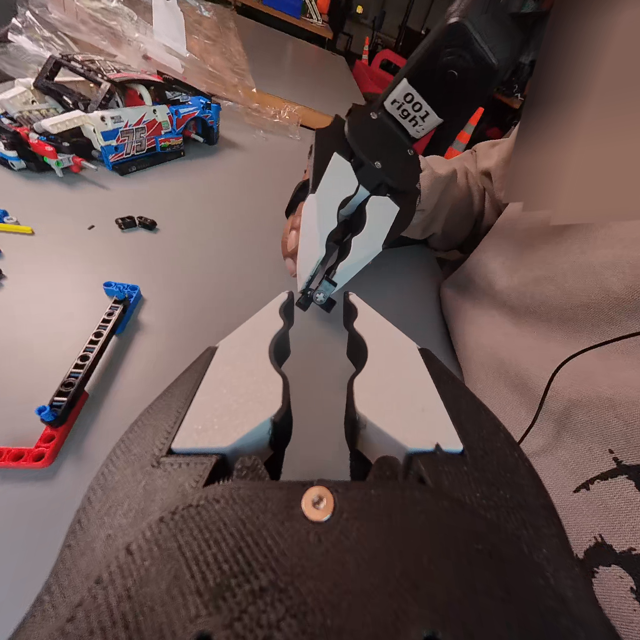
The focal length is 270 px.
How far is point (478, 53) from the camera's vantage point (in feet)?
0.471

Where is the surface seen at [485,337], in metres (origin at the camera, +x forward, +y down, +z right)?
(0.234, 0.015, 0.144)

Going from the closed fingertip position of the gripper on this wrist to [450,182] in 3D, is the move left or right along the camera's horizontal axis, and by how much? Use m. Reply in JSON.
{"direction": "right", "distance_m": 0.158}

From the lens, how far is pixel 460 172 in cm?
33.7

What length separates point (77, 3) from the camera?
308 mm

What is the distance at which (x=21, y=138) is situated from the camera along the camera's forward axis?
0.236 meters

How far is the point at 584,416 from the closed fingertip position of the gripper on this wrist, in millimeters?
174

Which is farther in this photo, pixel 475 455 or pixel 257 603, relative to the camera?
pixel 475 455

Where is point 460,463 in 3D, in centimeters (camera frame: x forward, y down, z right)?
(6.1, 3.2, 3.2)

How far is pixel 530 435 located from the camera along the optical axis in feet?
0.587

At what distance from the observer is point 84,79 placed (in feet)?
0.920

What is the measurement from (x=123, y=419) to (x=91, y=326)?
7.2 cm

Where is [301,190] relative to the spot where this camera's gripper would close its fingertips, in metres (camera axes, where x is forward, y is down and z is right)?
(0.052, -0.084, -0.014)

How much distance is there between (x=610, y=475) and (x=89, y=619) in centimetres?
22.0

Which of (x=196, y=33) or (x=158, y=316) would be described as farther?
(x=196, y=33)

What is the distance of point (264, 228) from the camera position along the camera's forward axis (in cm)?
30.2

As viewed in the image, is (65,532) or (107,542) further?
(65,532)

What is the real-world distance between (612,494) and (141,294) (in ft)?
1.041

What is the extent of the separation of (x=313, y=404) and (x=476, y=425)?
0.428 feet

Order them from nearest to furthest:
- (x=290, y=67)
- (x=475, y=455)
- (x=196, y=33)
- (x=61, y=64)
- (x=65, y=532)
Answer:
(x=475, y=455) < (x=65, y=532) < (x=61, y=64) < (x=196, y=33) < (x=290, y=67)

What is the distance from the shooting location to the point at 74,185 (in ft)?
0.852

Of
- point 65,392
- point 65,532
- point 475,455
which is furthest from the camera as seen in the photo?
point 65,392

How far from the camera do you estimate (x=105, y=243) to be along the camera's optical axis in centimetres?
22.6

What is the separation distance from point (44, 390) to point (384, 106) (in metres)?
0.292

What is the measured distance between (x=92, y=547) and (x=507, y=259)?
0.314 metres

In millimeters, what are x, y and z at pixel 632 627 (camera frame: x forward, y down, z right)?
(122, 140, 142)

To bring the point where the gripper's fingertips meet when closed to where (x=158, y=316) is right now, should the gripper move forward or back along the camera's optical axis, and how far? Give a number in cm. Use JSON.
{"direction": "forward", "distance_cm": 4.5}
